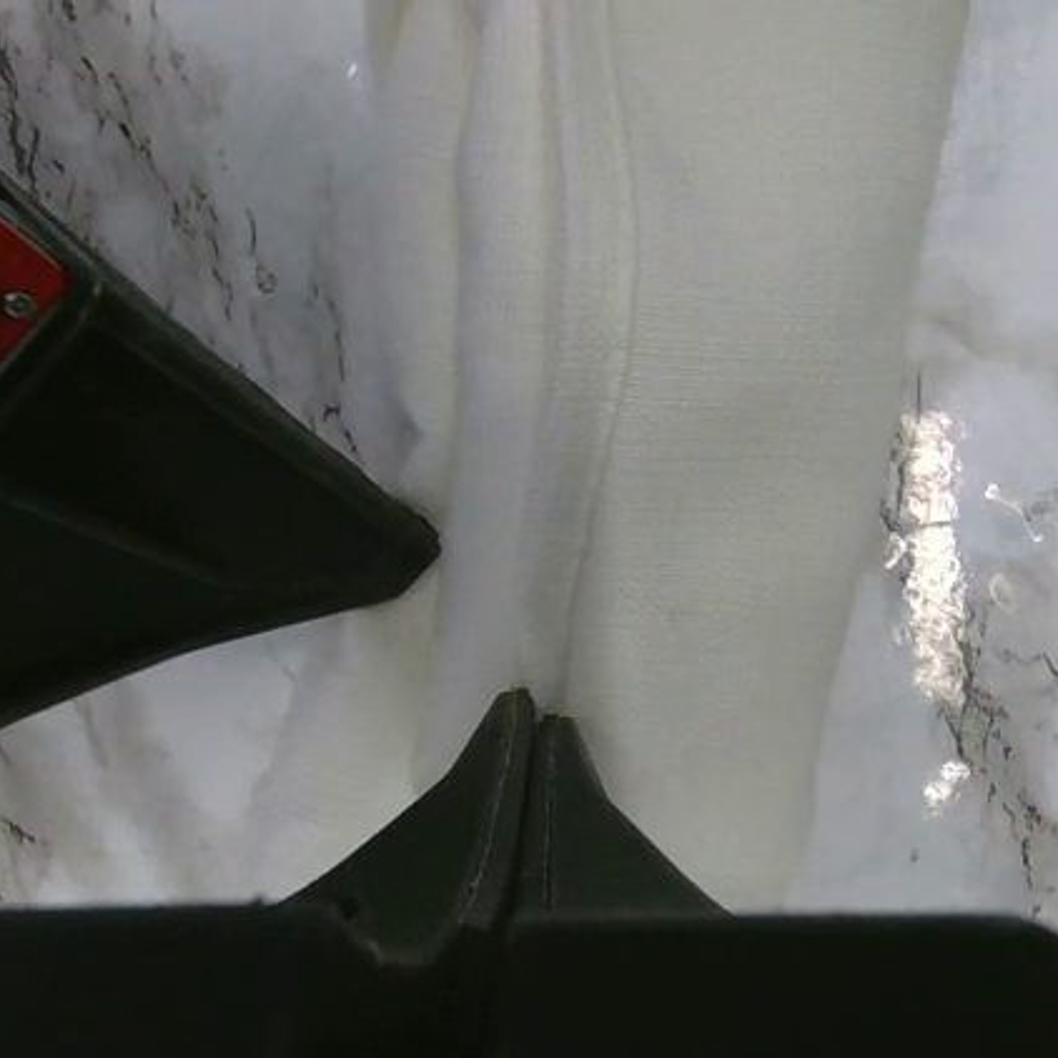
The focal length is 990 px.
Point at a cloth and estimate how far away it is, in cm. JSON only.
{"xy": [638, 219], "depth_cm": 16.2}
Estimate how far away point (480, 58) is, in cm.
15.5
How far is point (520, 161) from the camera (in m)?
0.159
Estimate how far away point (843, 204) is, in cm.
15.9
